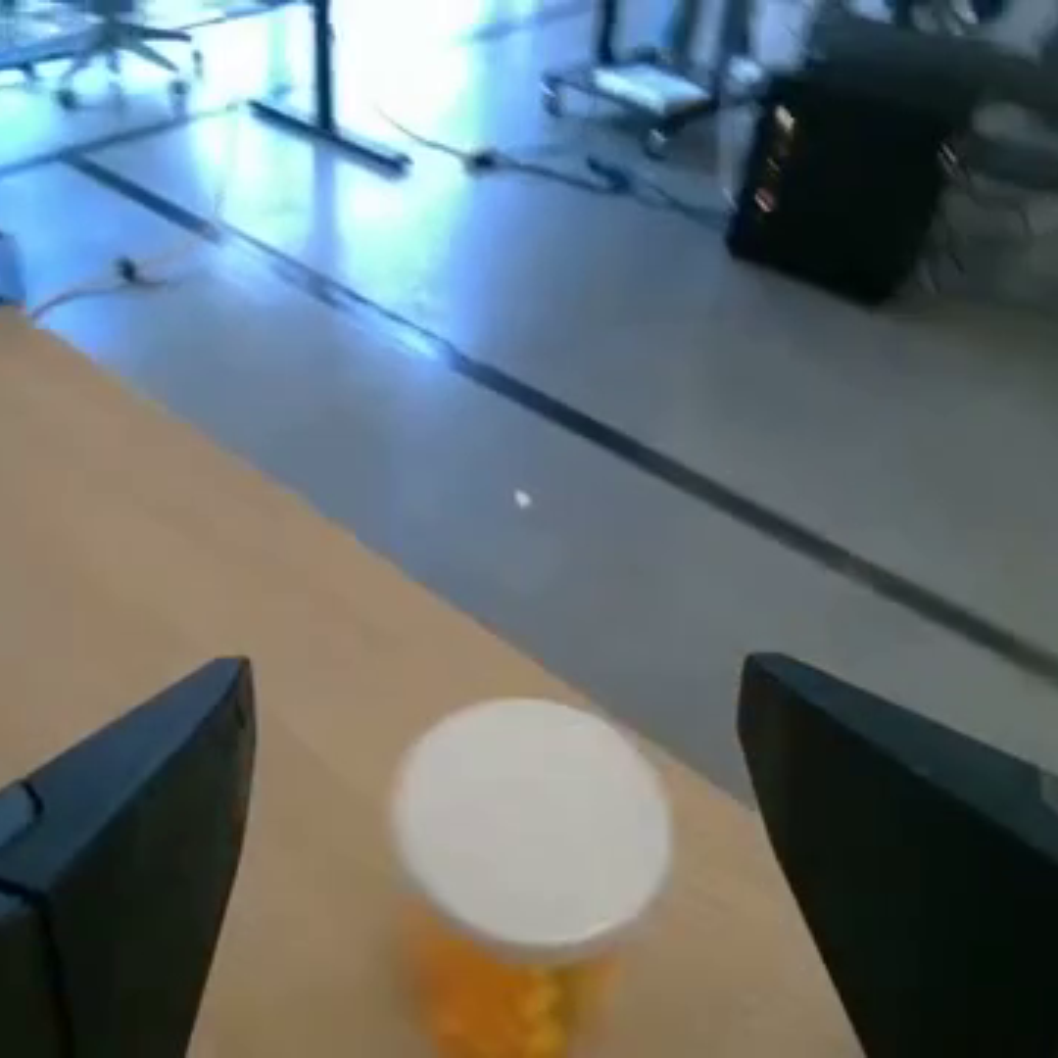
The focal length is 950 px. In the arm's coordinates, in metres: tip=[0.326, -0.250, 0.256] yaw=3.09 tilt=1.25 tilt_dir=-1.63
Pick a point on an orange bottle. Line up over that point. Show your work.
Orange bottle: at (530, 853)
Going straight down, the gripper lands at: (478, 912)
Offset right in the picture ≈ 0.009 m
Offset up in the picture ≈ 0.009 m
Picture right, in the arm's axes = (cos(yaw), sin(yaw)) = (cos(3.09), sin(3.09)) = (-0.999, 0.052)
Picture up, in the arm's axes = (-sin(yaw), cos(yaw)) = (-0.052, -0.999)
Move = offset right · picture right + offset up · picture up = 0.009 · (-0.999, 0.052) + 0.009 · (-0.052, -0.999) = (-0.009, -0.009) m
Target = tip + move = (0.326, -0.250) + (-0.009, -0.009) = (0.317, -0.259) m
Length of the move = √((-0.009)² + (-0.009)²) = 0.013 m
Lined up before the move (within 0.02 m)? 0.013 < 0.02, so yes
